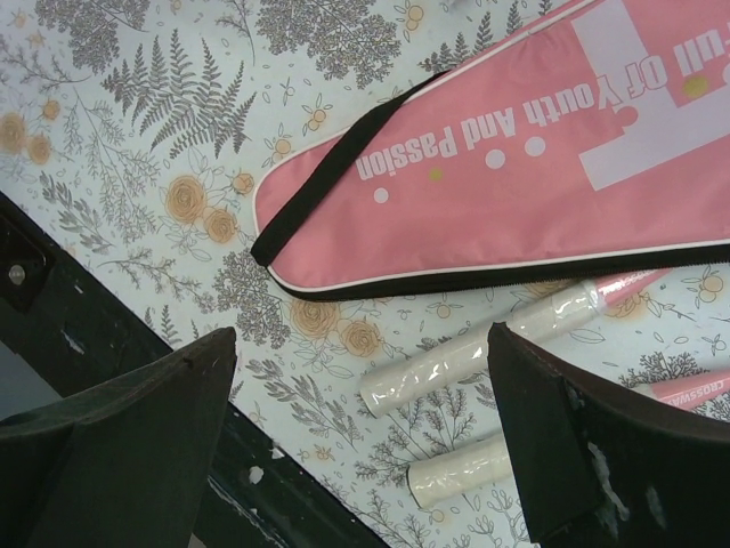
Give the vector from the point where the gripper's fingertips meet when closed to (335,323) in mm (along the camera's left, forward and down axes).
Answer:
(21, 188, 14)

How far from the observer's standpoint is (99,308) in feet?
1.345

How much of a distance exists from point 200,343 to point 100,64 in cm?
38.7

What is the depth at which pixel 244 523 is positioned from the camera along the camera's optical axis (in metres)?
0.371

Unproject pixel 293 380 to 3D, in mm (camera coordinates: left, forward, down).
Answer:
(56, 351, 79)

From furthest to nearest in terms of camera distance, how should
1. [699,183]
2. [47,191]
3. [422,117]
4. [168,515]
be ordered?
[47,191] > [422,117] > [699,183] > [168,515]

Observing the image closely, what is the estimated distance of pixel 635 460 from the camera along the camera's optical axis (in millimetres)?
68

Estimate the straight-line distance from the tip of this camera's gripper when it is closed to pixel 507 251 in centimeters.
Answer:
15.6

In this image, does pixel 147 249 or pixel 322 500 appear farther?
pixel 147 249

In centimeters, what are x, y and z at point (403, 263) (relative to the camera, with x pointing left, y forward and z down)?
(-2.5, 29.5, -1.0)

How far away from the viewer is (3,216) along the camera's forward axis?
43.6 centimetres

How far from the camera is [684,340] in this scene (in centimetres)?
26.8

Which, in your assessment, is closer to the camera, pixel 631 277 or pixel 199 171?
pixel 631 277

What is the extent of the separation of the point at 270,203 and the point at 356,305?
96 millimetres

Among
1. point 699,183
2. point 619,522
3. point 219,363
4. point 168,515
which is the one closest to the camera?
point 619,522

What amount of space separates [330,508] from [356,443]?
0.061 m

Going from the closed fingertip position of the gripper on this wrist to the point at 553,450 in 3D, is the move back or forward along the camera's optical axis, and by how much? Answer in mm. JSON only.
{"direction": "back", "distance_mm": 52}

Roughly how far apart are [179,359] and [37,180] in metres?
0.427

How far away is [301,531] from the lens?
35.9 centimetres

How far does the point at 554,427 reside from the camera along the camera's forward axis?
0.097 meters

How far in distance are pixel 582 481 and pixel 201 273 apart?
340 mm

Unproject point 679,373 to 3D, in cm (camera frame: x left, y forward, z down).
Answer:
(-19.1, 27.0, 5.8)

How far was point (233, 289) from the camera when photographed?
1.190ft

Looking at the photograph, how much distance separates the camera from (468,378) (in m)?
0.309

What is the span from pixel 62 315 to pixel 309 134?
0.985 ft

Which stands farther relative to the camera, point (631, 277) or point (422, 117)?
point (422, 117)

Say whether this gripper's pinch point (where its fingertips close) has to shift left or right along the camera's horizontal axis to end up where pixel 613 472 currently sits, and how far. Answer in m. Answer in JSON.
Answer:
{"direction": "right", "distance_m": 0.043}
